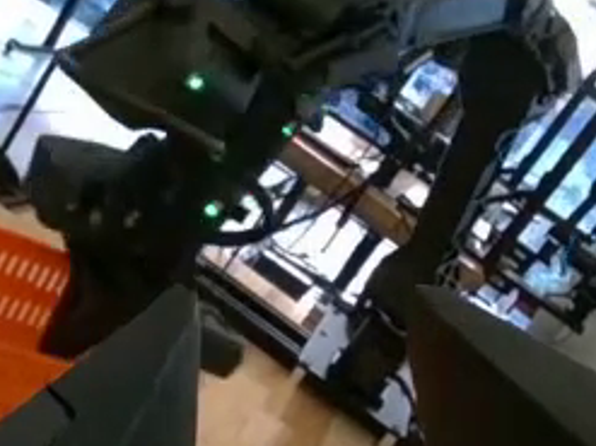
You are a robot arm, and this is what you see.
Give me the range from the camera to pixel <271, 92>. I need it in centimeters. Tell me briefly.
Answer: The distance between the lens and pixel <271, 92> is 40.3 cm.
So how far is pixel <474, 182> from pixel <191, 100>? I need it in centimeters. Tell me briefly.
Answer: The distance from pixel <474, 182> to pixel <191, 100> is 36.9 cm.
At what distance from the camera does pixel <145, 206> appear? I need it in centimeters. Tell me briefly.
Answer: Pixel <145, 206> has a depth from the camera of 40.2 cm.
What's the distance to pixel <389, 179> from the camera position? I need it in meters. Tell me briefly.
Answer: Along the camera's viewing axis, pixel <389, 179> is 2.198 m out.
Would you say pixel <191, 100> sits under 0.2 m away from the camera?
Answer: No.
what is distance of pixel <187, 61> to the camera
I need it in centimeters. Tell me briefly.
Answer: The estimated depth of pixel <187, 61> from the camera is 35.6 cm.
